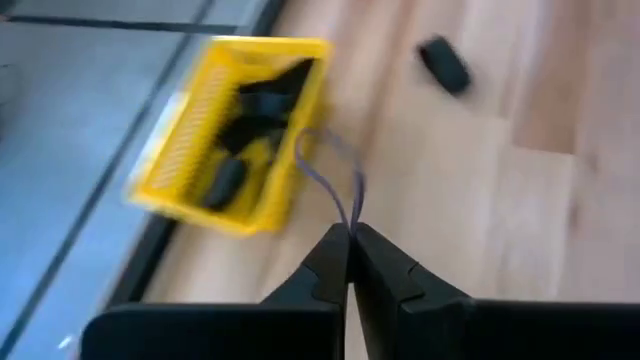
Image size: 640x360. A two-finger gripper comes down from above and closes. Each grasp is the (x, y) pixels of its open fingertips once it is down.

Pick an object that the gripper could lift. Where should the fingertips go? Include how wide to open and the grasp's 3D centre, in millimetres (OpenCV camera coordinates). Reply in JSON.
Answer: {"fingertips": [[422, 82], [467, 56]], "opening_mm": 41, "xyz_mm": [98, -90, 256]}

